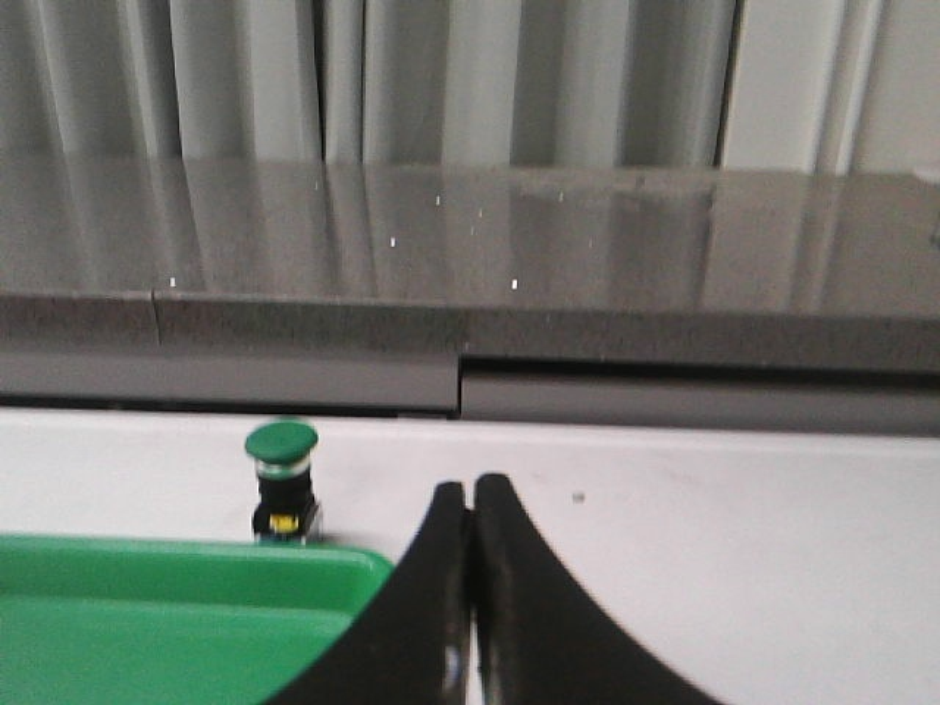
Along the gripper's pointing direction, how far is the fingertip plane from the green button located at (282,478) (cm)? about 23.1 centimetres
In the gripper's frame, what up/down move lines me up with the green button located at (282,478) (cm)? down by 13.2 centimetres
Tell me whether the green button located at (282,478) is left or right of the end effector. left
